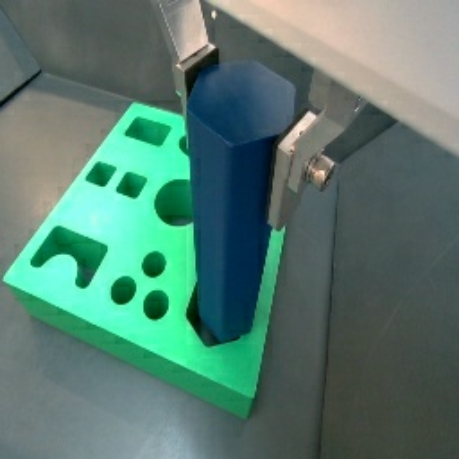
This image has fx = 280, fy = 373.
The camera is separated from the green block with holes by 25.2 cm.
